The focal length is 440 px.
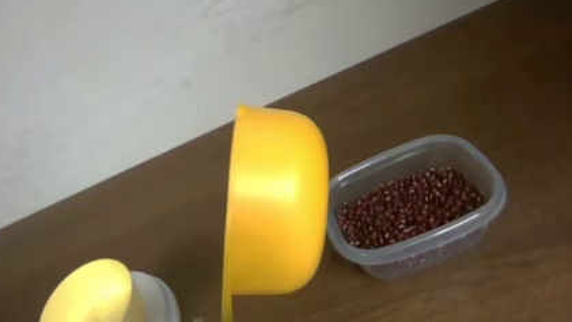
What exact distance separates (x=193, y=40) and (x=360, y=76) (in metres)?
0.265

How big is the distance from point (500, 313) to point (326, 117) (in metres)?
0.360

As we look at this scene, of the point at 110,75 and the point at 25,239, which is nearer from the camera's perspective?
the point at 110,75

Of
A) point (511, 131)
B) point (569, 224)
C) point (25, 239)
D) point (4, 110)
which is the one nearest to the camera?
point (569, 224)

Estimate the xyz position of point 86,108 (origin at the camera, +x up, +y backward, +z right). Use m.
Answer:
(0.083, -0.666, -0.313)

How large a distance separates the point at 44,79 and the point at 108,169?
18.7cm

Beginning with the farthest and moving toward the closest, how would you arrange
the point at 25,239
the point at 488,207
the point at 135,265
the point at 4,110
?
the point at 25,239, the point at 4,110, the point at 135,265, the point at 488,207

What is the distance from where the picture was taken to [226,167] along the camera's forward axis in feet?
2.204

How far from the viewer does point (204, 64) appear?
2.217ft

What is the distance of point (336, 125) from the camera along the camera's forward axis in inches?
25.77

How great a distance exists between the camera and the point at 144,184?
2.334ft

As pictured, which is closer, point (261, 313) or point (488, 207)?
point (488, 207)

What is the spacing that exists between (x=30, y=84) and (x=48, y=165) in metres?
0.150

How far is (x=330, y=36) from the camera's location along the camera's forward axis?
702 mm

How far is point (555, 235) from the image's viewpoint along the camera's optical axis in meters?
0.440

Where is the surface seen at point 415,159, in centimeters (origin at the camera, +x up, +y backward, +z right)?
(0.1, -48.0, 13.3)

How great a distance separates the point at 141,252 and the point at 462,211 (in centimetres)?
41.3

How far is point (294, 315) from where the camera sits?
462mm

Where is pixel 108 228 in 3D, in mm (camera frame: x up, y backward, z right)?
(-107, -662, -280)

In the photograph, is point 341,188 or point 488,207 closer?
point 488,207

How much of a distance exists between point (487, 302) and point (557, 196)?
0.138 metres

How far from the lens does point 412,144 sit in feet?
1.557

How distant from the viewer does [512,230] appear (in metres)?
0.457
